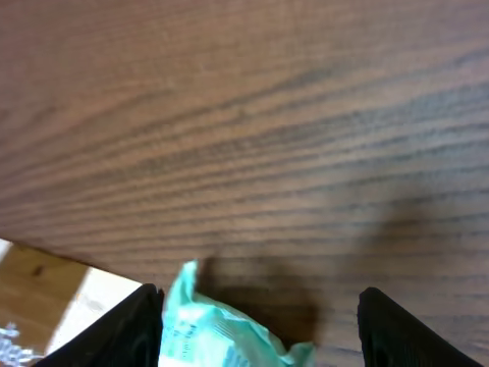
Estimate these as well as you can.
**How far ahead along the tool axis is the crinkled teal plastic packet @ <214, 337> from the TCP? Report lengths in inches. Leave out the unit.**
0.8

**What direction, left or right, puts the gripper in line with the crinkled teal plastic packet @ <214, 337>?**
left

